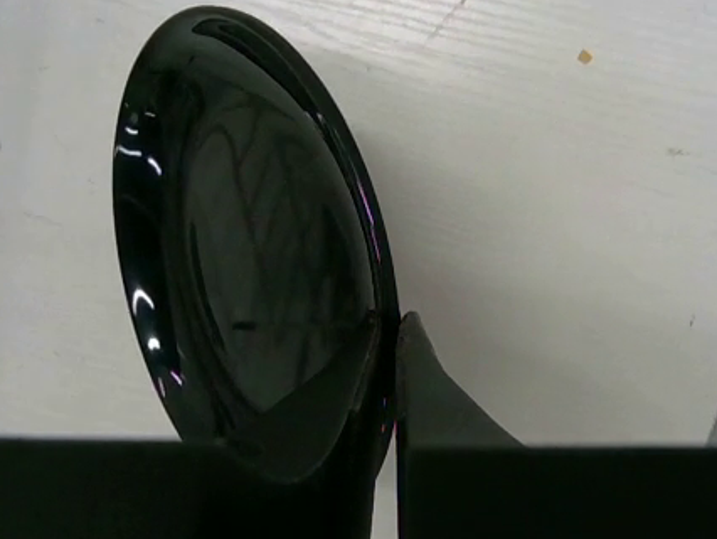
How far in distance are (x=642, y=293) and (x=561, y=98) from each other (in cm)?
8.6

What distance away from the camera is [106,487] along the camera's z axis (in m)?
0.033

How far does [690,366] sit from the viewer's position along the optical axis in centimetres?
26.3

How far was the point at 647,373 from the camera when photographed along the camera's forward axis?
26.6cm

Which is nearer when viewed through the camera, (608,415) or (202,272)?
(202,272)

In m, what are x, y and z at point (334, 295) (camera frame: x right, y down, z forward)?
(-0.006, 0.006, 0.161)

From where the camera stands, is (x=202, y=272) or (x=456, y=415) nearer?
(x=456, y=415)

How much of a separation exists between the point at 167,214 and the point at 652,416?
8.27 inches

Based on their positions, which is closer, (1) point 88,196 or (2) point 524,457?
(2) point 524,457

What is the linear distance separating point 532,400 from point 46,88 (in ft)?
0.787

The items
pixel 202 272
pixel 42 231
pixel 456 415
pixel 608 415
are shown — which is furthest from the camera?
pixel 42 231

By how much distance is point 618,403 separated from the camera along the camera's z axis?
0.886ft

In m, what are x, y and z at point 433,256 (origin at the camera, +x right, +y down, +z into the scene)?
(0.031, -0.005, 0.270)

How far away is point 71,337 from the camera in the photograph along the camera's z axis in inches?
11.77

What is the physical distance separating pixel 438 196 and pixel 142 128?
12.4 cm

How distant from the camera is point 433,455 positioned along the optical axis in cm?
3.4

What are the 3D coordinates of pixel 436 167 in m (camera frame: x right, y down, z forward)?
(0.032, -0.041, 0.263)

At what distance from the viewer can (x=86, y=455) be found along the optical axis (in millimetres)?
35

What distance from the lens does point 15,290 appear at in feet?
0.980

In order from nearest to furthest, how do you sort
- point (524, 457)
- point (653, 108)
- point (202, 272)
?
point (524, 457) → point (202, 272) → point (653, 108)

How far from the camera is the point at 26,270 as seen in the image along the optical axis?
0.296 metres

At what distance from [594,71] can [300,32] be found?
117 millimetres

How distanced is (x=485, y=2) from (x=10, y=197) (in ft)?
0.699
